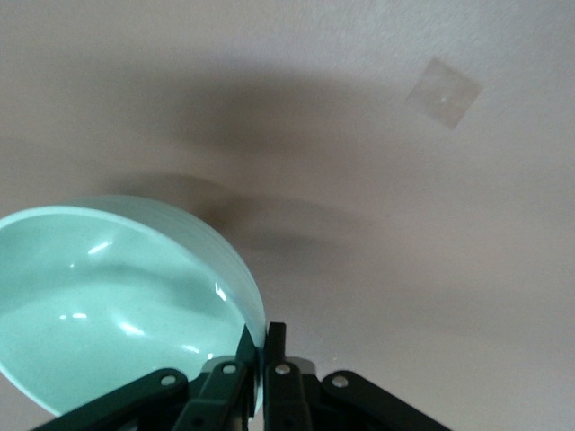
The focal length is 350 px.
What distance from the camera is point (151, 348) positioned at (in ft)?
0.63

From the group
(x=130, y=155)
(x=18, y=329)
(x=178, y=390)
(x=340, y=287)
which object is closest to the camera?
(x=178, y=390)

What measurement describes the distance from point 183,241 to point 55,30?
13.8 cm

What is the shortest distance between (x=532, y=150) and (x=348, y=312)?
0.14 m

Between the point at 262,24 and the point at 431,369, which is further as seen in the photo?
the point at 431,369

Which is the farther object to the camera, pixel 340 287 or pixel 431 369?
pixel 431 369

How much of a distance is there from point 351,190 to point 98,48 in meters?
0.15

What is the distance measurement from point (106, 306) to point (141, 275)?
25mm

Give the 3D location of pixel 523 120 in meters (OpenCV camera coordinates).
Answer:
(0.117, -0.048, 0.173)

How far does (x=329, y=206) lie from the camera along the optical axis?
7.96 inches

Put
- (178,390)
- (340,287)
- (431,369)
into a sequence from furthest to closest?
(431,369) → (340,287) → (178,390)

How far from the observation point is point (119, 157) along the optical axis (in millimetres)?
200

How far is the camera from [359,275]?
0.22 m

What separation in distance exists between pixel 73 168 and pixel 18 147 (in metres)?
0.03

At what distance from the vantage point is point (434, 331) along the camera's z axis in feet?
0.77

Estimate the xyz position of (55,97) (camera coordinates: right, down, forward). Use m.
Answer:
(-0.128, -0.065, 0.188)

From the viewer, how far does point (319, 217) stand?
206 millimetres

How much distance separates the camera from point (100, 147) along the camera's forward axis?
19.9 cm

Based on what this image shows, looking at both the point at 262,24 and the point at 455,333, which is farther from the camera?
the point at 455,333

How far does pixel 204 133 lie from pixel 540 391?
29.5cm

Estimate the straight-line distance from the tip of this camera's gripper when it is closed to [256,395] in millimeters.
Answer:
29

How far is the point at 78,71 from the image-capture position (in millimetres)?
181

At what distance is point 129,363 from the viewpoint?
186 mm

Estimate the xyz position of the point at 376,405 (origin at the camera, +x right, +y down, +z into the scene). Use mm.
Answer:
(25, 53, 98)

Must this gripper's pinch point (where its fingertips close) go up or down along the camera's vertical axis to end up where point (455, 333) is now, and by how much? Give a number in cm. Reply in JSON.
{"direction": "down", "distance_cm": 2.0}

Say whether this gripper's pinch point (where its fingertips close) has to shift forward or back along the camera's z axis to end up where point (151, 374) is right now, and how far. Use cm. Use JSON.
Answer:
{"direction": "back", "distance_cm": 5.3}

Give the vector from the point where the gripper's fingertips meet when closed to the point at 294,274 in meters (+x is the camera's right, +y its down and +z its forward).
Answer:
(0.014, -0.023, 0.061)
